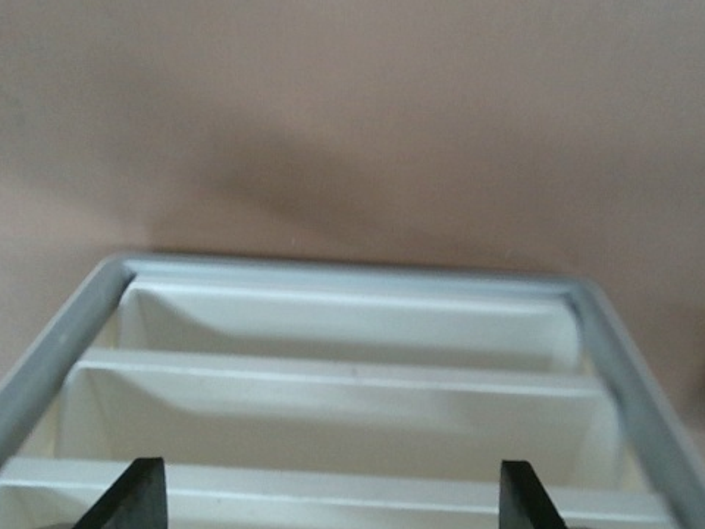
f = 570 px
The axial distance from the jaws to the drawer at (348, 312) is 16.2 centimetres.
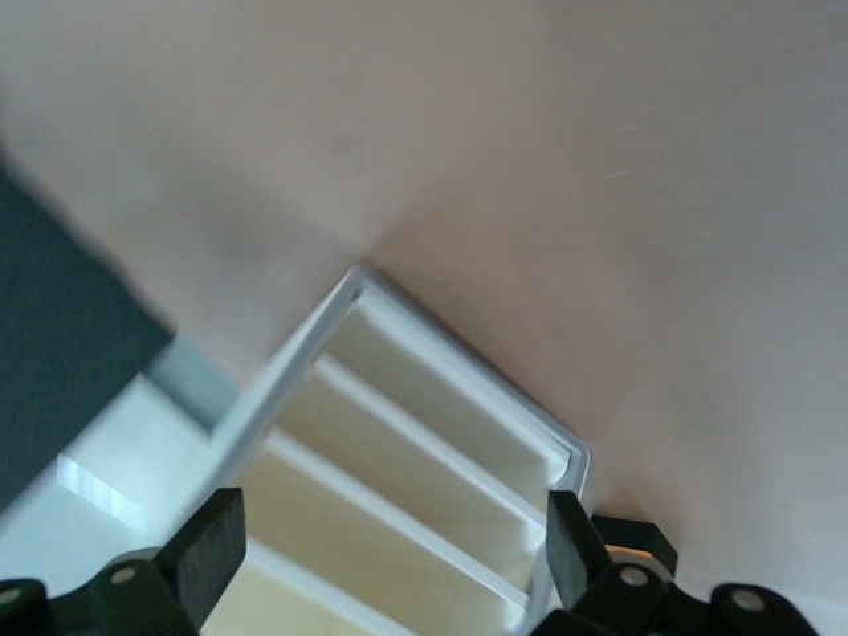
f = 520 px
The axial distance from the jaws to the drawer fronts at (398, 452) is 24.1 centimetres.
